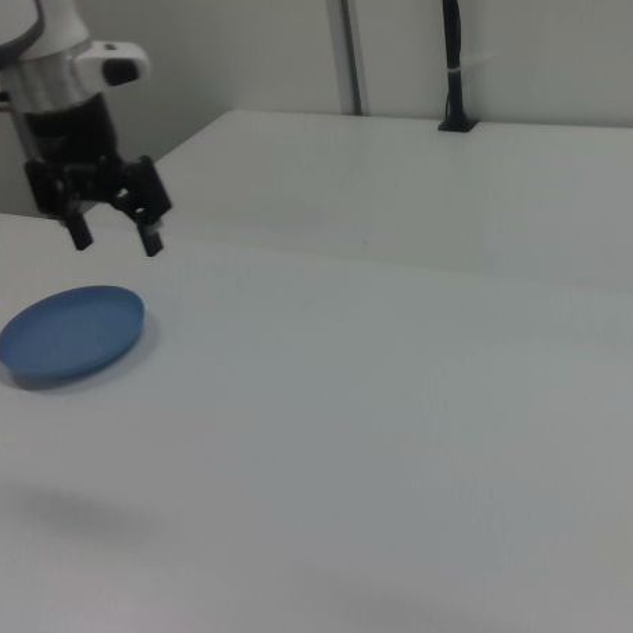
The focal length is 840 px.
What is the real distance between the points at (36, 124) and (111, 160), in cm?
7.4
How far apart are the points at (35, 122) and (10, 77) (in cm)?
4.7
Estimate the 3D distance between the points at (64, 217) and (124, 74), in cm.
17.9
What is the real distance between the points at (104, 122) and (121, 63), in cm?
6.2
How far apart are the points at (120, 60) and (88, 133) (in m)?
0.075
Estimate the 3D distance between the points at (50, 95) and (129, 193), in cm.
12.4
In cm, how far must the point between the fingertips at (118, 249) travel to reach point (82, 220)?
5.2
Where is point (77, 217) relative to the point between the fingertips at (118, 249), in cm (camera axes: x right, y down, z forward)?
-4.4, -3.4, 0.1
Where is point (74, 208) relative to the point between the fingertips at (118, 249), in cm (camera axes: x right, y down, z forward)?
-4.6, -4.2, -0.2
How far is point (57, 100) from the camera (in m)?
0.758
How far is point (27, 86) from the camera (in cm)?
74.9
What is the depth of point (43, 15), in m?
0.721
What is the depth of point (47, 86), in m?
0.749
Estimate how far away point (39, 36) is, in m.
0.726
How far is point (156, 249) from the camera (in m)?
0.857
